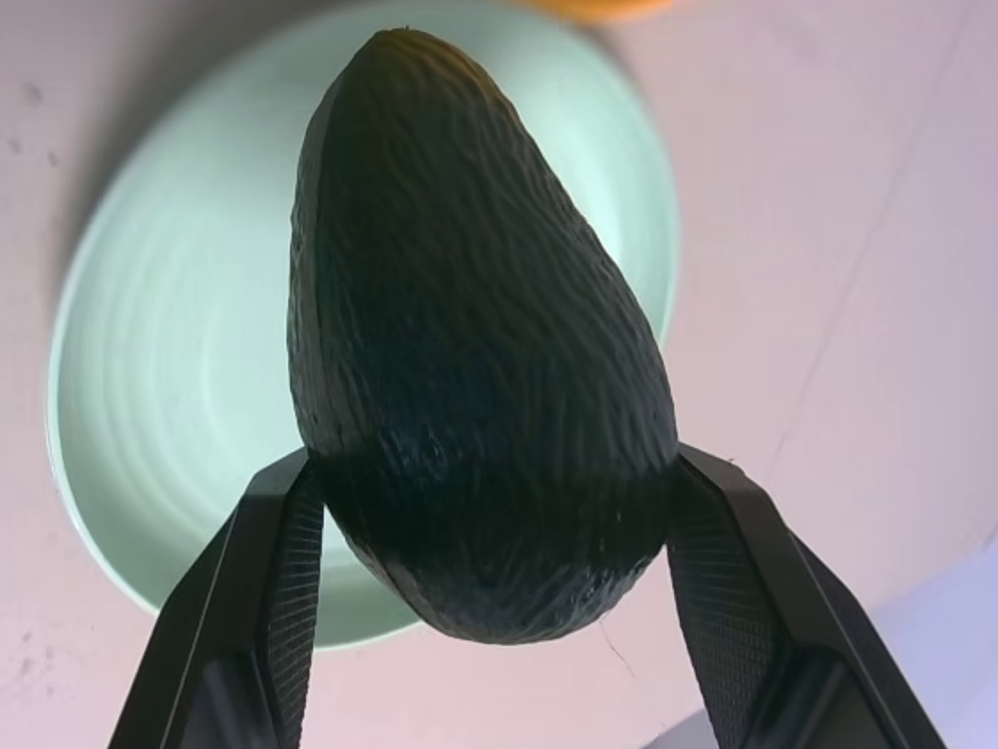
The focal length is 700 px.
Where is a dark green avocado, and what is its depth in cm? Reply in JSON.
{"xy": [482, 392], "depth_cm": 9.3}
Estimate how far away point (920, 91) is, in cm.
26.9
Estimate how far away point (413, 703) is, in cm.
29.9
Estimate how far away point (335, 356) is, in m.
0.099
